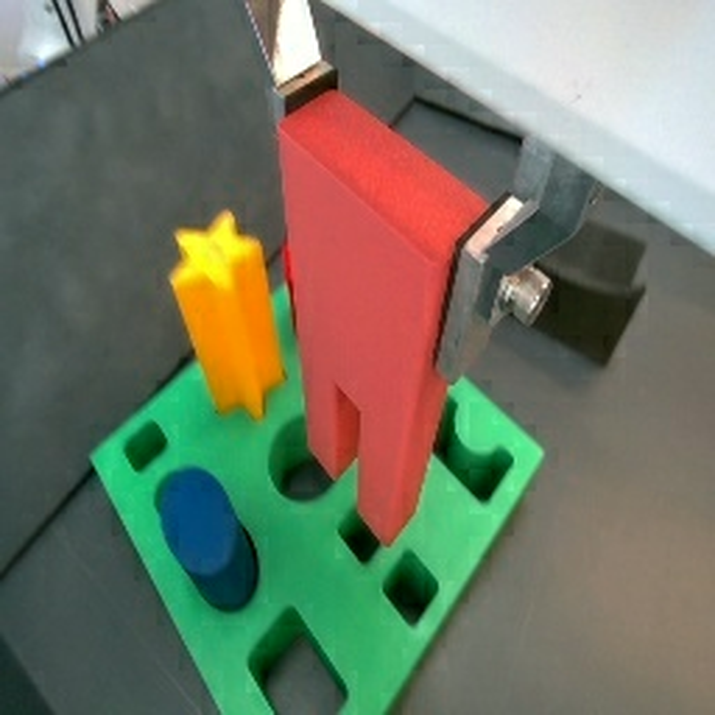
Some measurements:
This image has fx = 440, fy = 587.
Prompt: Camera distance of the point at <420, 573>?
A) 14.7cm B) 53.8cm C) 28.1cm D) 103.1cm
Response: C

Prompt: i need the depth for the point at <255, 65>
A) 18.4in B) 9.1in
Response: A

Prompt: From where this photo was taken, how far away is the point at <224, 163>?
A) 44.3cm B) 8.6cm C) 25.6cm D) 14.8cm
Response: A

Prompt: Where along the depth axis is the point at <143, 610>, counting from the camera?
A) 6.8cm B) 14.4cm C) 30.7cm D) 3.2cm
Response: C

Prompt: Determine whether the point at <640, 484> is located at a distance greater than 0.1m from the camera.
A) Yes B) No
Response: A

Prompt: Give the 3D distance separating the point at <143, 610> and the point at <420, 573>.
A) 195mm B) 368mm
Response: A

